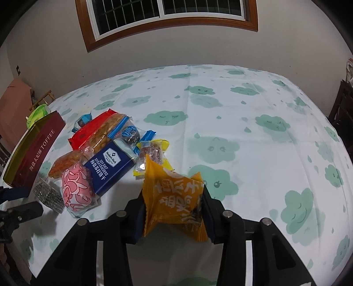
- Tell me if the cloud-print tablecloth located at (x=242, y=131) is farther away than pixel (x=138, y=95). True or false?
- False
- Does the orange packet located at (x=174, y=197) appear deeper in the image than pixel (x=237, y=164)? True or false?
- False
- Quick one: depth of pixel (x=208, y=217)? No need to be exact.
- Estimated at 8 cm.
- Estimate depth: pixel (x=189, y=191). No need to be exact.
- 10 cm or so.
- distance from camera to pixel (x=165, y=135)? No need to be exact.
- It's roughly 19 cm from the lens.
